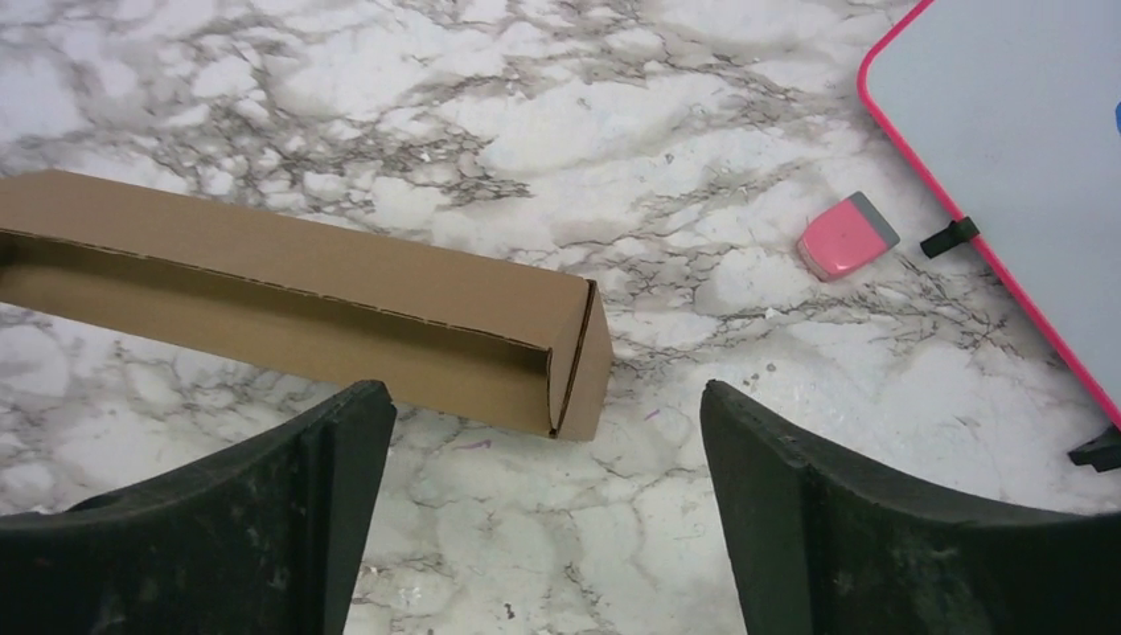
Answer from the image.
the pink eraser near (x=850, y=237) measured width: 57 mm
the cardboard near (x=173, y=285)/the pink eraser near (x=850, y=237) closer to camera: The cardboard
